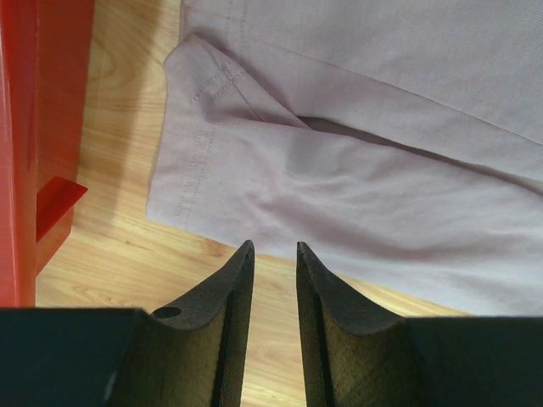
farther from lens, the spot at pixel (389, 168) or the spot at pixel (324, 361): The spot at pixel (389, 168)
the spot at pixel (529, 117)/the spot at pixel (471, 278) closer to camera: The spot at pixel (529, 117)
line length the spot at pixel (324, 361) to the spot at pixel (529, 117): 157 mm
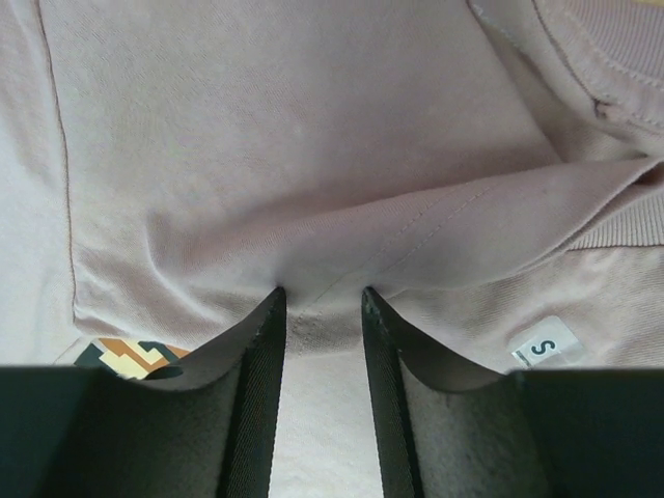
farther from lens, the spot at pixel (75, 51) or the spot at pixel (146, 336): The spot at pixel (146, 336)
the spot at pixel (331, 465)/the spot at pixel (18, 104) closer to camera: The spot at pixel (18, 104)
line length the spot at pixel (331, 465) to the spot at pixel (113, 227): 157 mm
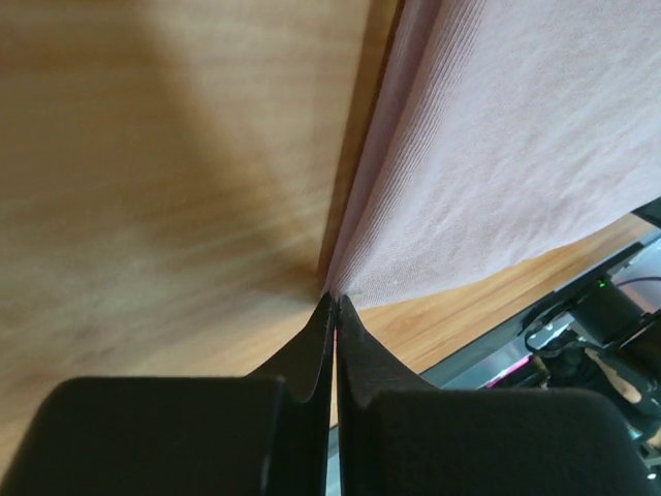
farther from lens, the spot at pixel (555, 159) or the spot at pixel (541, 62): The spot at pixel (555, 159)
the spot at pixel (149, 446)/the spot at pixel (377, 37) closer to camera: The spot at pixel (149, 446)
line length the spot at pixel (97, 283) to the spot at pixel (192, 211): 26 mm
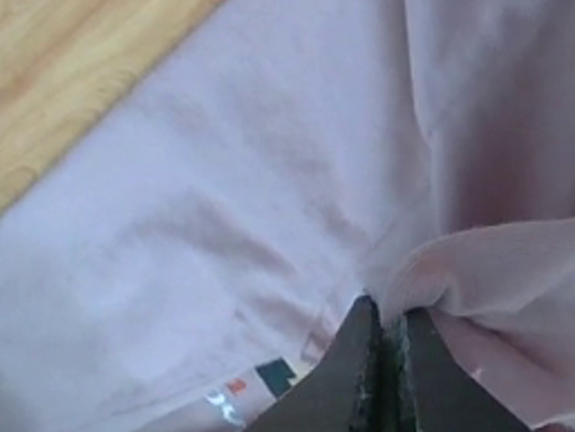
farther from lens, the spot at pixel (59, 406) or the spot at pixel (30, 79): The spot at pixel (59, 406)
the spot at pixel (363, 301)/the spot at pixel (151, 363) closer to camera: The spot at pixel (363, 301)
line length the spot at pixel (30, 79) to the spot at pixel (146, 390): 164 mm
